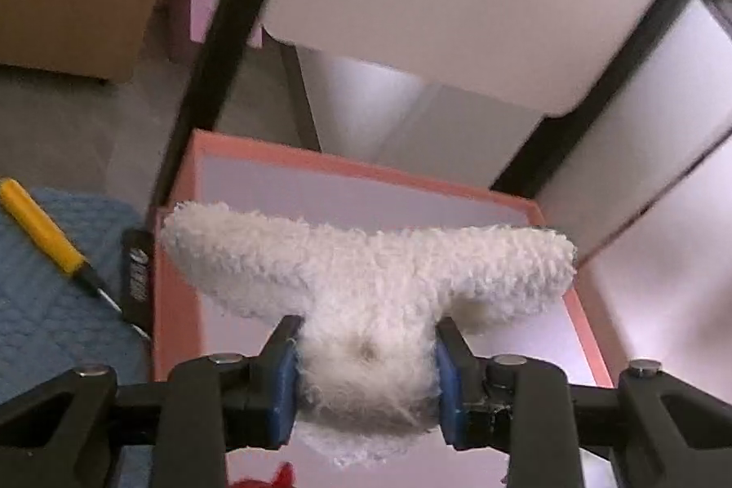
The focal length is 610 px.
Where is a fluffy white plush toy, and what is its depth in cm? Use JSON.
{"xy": [371, 297], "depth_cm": 13.5}
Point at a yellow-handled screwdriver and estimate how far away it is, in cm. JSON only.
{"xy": [45, 234], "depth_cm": 38.4}
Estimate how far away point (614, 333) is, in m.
0.496
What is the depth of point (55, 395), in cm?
8.1
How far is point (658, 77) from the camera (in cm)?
47.3
